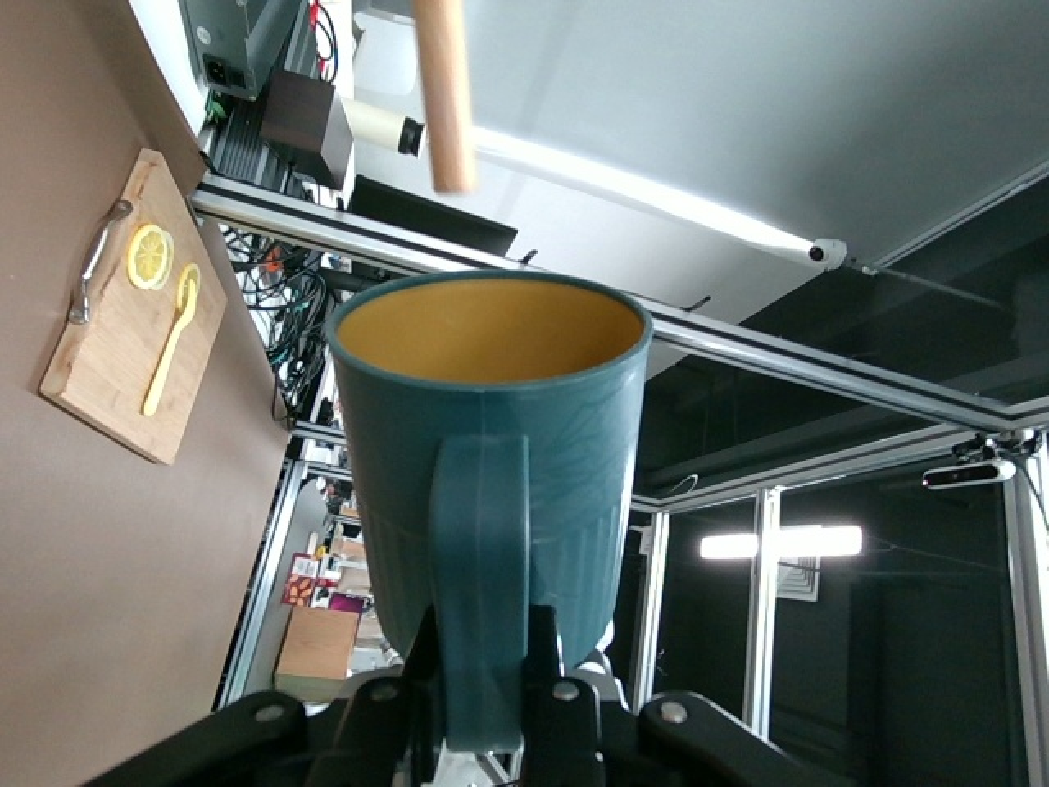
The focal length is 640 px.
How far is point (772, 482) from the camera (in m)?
1.503
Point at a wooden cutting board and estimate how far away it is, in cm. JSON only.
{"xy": [104, 364], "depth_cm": 55.9}
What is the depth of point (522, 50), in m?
2.582
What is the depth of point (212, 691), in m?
1.513
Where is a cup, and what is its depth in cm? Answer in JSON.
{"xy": [435, 386], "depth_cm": 12.4}
